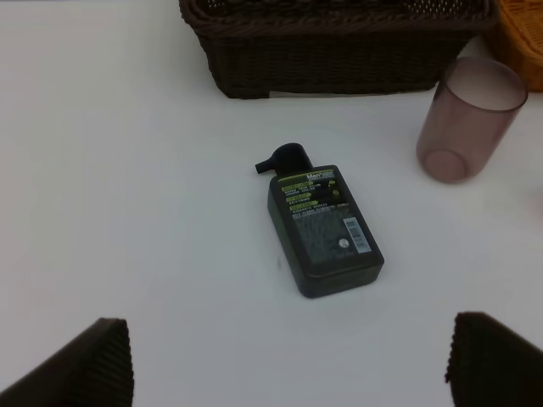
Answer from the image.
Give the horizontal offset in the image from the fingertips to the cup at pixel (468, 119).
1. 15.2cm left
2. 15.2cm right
2.
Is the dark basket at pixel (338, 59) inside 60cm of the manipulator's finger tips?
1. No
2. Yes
2.
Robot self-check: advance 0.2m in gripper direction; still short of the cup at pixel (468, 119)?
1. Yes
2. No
1.
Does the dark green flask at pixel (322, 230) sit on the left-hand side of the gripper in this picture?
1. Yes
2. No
2.
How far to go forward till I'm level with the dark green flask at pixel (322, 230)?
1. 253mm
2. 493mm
1.
